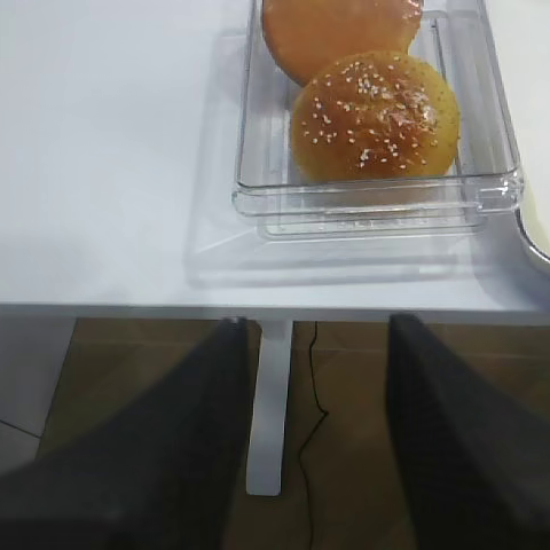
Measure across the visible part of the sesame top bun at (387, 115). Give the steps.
Actual span ~ 9.0 cm
Opposite edges: (292, 118), (459, 113)
Span in pixels = sqrt((459 - 292)**2 + (118 - 113)**2) = 167 px
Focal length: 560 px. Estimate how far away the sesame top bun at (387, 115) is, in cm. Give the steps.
Depth = focal length * actual span / span in pixels = 560 * 9.0 / 167 = 30.2 cm
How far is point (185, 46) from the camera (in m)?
0.40
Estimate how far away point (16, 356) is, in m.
1.08
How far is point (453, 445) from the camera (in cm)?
7.3
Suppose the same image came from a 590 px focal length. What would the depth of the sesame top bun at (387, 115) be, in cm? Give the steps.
Depth = focal length * actual span / span in pixels = 590 * 9.0 / 167 = 31.8 cm
